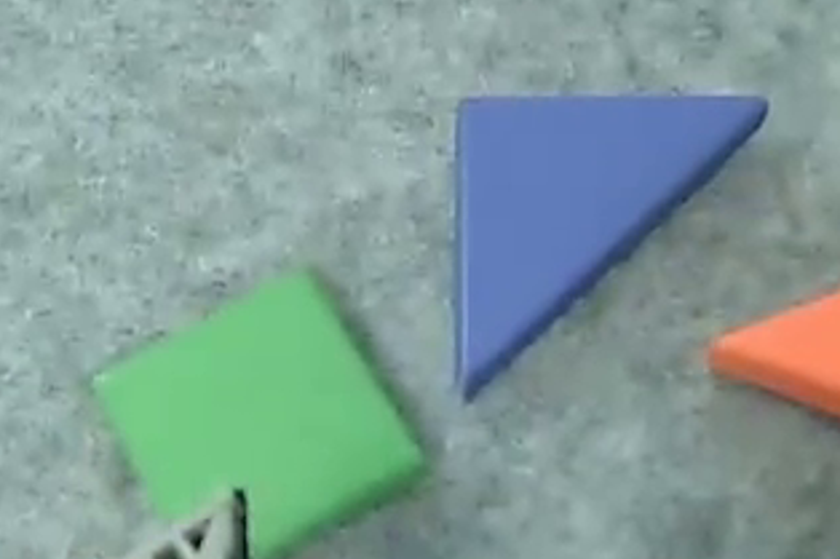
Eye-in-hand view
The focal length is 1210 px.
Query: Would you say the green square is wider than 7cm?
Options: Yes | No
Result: No
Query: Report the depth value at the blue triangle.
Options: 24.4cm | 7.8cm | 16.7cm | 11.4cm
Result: 16.7cm
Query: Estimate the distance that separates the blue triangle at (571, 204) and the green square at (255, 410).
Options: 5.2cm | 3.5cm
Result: 5.2cm
